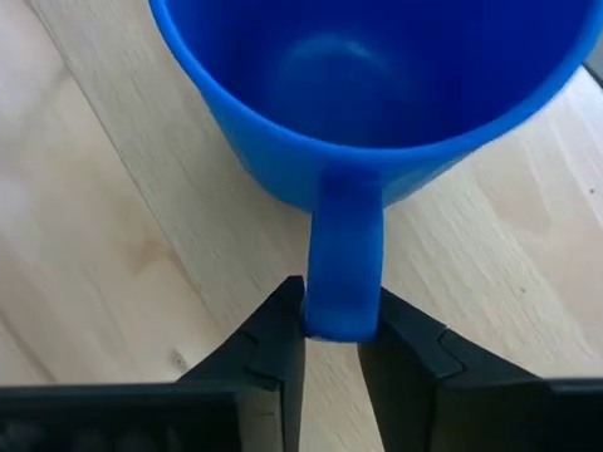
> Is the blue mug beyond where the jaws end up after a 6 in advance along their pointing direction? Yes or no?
no
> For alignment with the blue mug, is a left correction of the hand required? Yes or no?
no
